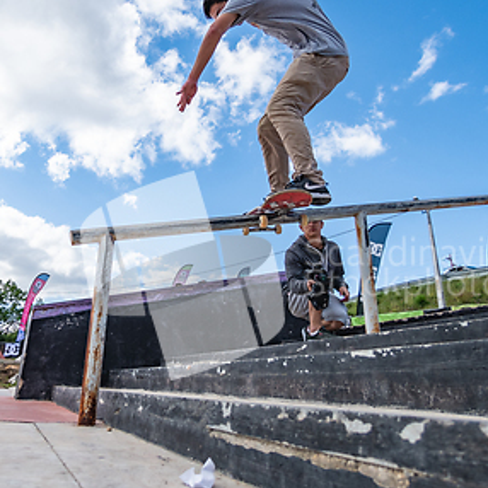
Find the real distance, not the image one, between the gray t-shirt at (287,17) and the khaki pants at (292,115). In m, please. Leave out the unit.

0.63

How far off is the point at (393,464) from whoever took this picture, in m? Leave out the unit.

1.41

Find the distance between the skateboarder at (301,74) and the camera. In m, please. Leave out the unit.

3.19

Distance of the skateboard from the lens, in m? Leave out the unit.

3.18

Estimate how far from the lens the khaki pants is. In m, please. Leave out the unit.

3.14

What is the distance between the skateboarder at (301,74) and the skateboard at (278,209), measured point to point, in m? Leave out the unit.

0.84

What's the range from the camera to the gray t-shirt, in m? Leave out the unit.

3.22

